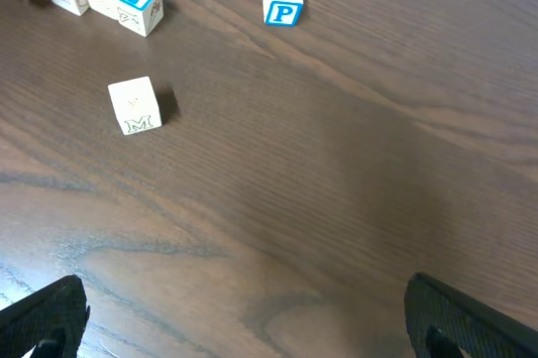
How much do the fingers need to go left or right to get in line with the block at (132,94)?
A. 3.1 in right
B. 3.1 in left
B. 3.1 in left
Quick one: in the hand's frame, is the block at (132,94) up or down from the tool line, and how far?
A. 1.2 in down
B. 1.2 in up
B. 1.2 in up
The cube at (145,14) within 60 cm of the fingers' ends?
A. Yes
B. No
A. Yes
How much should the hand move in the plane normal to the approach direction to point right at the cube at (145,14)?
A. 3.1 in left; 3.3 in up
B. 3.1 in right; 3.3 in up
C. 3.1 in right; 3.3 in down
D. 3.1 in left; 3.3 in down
A. 3.1 in left; 3.3 in up
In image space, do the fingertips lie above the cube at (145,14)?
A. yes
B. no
B. no
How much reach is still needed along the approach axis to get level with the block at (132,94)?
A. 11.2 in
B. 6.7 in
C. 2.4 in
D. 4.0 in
B. 6.7 in
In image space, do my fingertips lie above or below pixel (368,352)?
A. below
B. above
B. above
